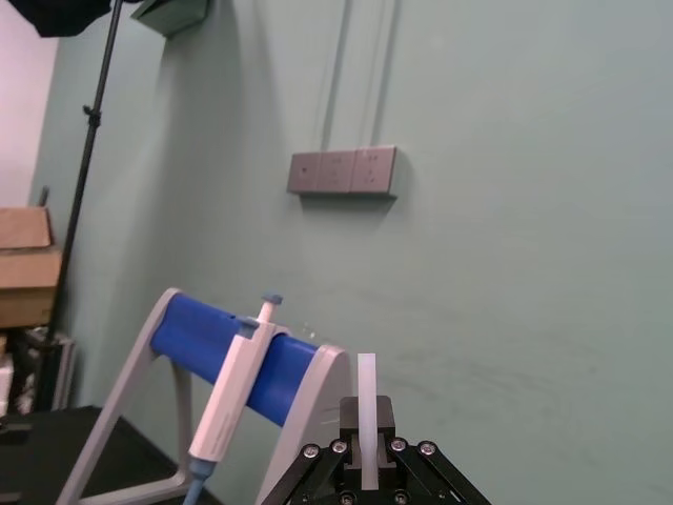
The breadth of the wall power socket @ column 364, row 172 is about 3.5 inches.
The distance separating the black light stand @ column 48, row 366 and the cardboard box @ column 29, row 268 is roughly 27.5 inches.
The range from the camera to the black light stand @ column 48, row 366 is 40.5 inches.
